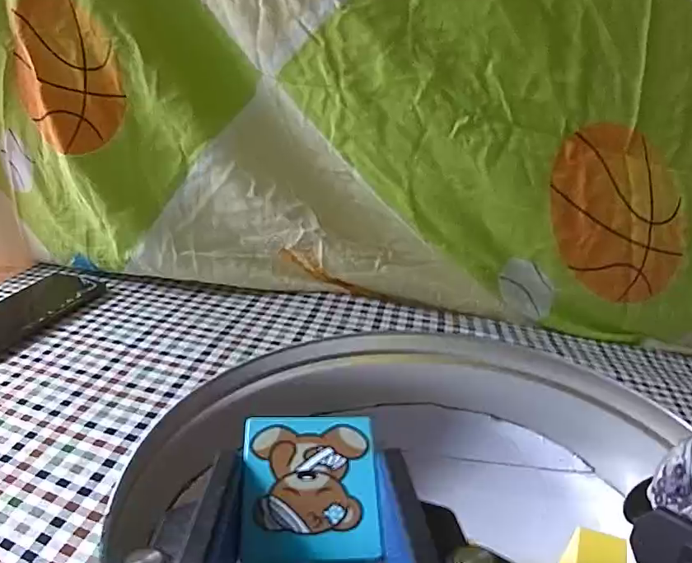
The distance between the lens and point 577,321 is 45.9 cm.
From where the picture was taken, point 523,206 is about 41.0 cm away.
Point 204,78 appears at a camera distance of 40.3 cm.
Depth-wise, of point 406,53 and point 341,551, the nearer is point 341,551.
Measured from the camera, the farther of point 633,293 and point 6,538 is point 633,293.
